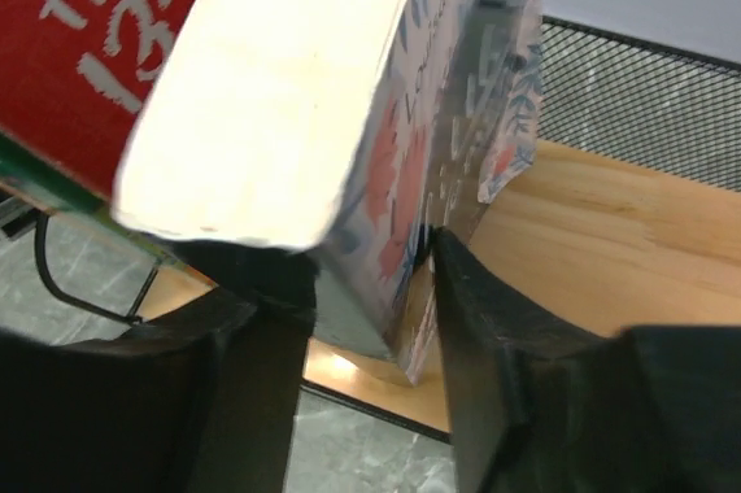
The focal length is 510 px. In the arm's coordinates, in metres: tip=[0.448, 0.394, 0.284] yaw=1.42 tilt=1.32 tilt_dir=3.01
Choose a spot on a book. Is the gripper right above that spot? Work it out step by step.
Book: at (343, 107)
Going straight down, the gripper lands at: (373, 242)
Offset right in the image ≈ 0.006 m, after correcting for the viewing angle (in raw pixels, the point is left of the landing spot)
Offset up in the image ≈ -0.013 m, after correcting for the viewing angle (in raw pixels, the point is above the landing spot)
Image right, in the arm's axes = (cos(yaw), sin(yaw)) = (cos(1.42), sin(1.42)) = (0.150, 0.989)
Image up, in the arm's axes = (-sin(yaw), cos(yaw)) = (-0.989, 0.150)
Move = offset right × image right + offset up × image up = 0.006 × (0.150, 0.989) + (-0.013) × (-0.989, 0.150) = (0.014, 0.004) m
Goal = tip + move = (0.448, 0.394) + (0.014, 0.004) = (0.462, 0.398) m
Length of the move = √(0.014² + 0.004²) = 0.015 m
Lined up (within 0.02 m)? 0.015 < 0.02, so yes
